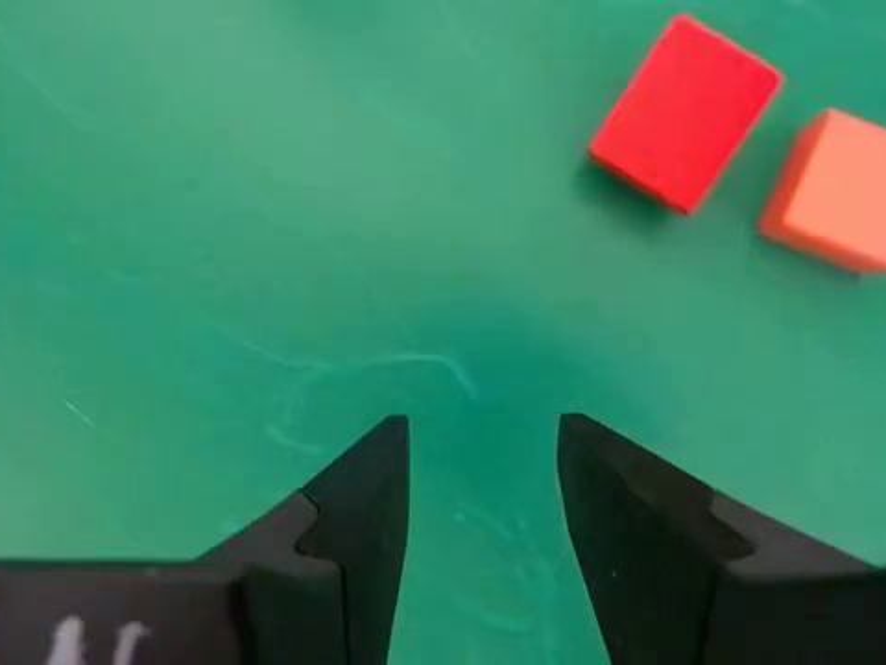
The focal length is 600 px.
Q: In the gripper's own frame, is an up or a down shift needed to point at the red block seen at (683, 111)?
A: Up.
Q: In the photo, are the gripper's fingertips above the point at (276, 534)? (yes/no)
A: Yes.
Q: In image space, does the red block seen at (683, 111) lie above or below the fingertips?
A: Above.
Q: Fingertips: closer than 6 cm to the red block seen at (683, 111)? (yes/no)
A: No.
